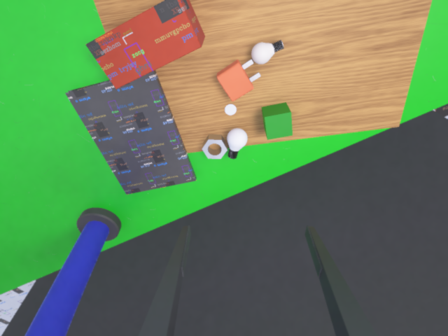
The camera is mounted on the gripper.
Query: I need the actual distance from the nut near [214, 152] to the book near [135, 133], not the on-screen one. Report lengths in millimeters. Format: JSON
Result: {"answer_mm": 139}
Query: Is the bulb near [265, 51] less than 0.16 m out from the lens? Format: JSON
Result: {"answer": false}
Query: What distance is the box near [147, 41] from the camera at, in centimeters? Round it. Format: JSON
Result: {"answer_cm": 31}
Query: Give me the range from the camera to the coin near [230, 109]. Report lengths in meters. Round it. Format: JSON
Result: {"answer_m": 0.43}
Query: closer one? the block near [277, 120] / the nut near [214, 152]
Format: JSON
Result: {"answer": "block"}
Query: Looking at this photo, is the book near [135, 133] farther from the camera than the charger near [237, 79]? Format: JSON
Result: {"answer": true}
